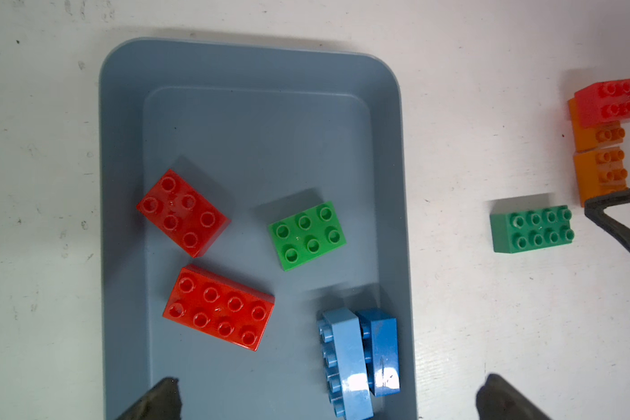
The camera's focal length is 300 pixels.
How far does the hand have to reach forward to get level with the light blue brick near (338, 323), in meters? About 0.09 m, forward only.
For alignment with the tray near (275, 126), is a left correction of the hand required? yes
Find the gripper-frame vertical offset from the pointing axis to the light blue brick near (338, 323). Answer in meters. Go 0.06 m down.
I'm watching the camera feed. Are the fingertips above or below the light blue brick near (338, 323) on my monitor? The fingertips appear below the light blue brick near (338, 323) in the camera image.
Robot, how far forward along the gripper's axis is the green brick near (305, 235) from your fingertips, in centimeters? 12 cm more.
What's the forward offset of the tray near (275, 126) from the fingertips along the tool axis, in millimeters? Roughly 174 mm ahead of the tips.
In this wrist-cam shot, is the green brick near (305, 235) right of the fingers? no
